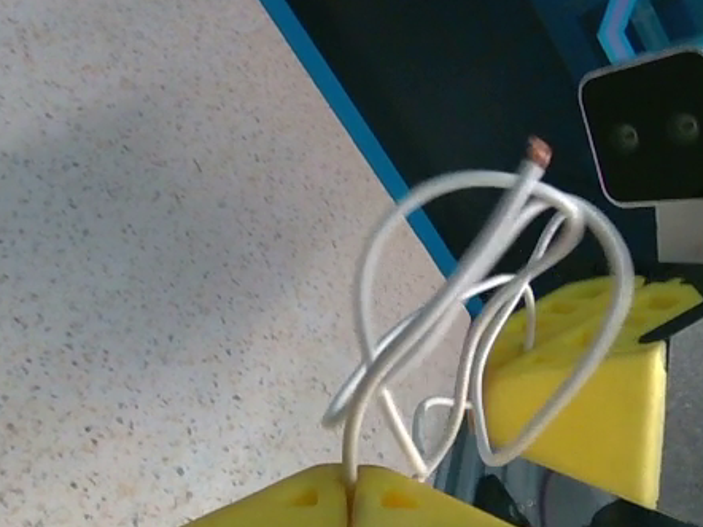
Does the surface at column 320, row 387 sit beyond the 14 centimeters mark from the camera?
yes

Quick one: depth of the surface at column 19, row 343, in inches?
8.7 inches

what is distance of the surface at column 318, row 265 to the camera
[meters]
0.404 meters

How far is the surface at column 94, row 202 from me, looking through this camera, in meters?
0.275 meters

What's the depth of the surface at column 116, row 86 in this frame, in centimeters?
31.9 centimeters

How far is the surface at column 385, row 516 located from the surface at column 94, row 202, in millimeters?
241 millimeters

